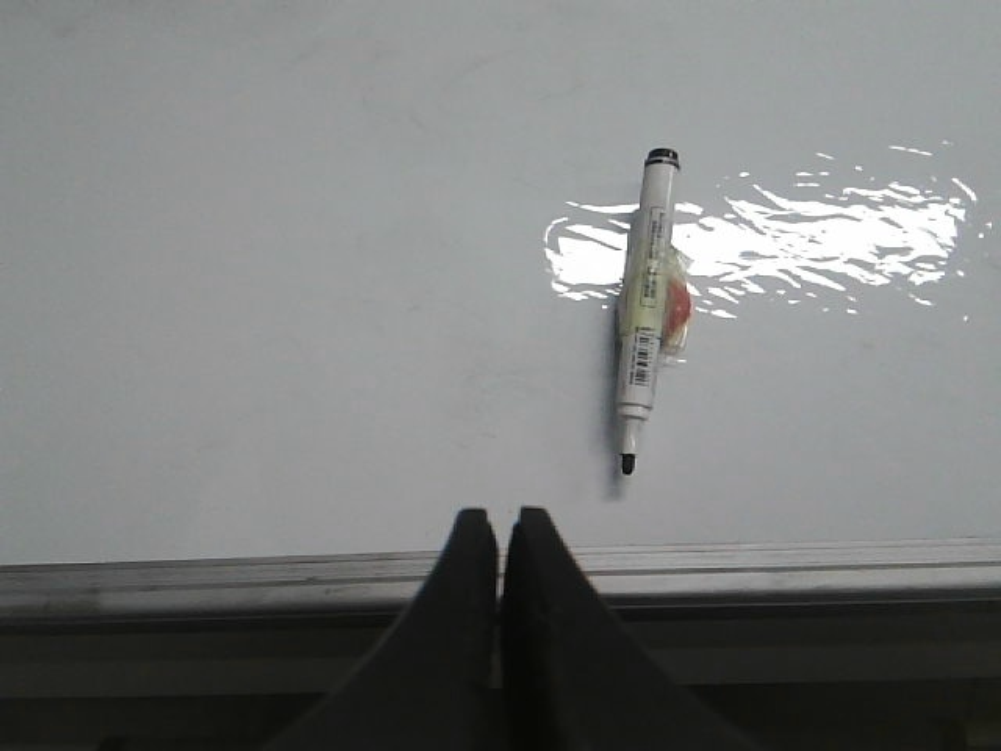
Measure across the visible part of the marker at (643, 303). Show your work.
Real size ≈ 13.6 cm
Endpoints: (629, 473), (656, 149)
Apparent size = √((656 − 629)² + (473 − 149)²) = 325 px
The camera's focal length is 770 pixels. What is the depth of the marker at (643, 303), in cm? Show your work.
Distance from the camera = focal length × real size / apparent size = 770 × 13.6 / 325 = 32.2 cm
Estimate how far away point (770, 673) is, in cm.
31.1
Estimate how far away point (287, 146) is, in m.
0.36
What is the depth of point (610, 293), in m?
0.34
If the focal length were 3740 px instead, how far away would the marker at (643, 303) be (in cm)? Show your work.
Distance from the camera = focal length × real size / apparent size = 3740 × 13.6 / 325 = 156.5 cm
